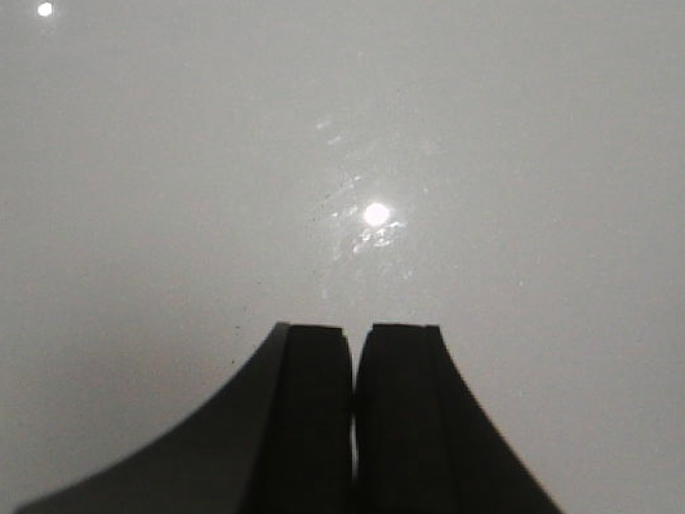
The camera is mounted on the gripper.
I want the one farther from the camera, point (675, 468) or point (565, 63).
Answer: point (565, 63)
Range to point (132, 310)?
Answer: approx. 39.9 centimeters
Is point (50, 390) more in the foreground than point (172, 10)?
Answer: yep
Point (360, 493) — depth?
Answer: approx. 7.8 centimeters
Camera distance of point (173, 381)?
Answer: approx. 37.5 centimeters
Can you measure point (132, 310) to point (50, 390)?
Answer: approx. 6.4 centimeters
